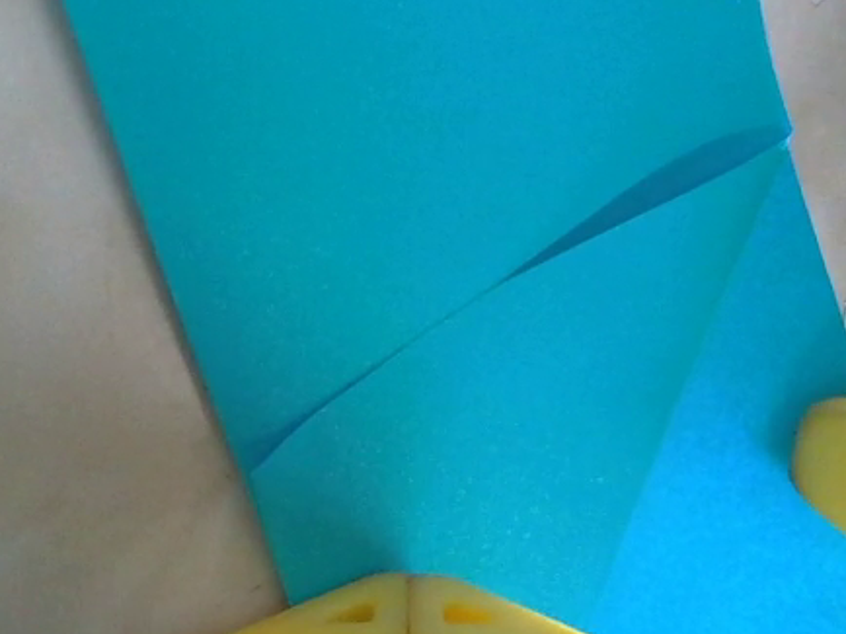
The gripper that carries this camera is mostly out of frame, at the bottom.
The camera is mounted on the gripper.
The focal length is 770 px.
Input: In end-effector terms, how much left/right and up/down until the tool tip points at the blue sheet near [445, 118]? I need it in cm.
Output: 0.4 cm to the right and 5.7 cm up, then it's aligned.
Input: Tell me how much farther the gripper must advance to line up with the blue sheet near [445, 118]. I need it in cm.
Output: 1.5 cm ahead.
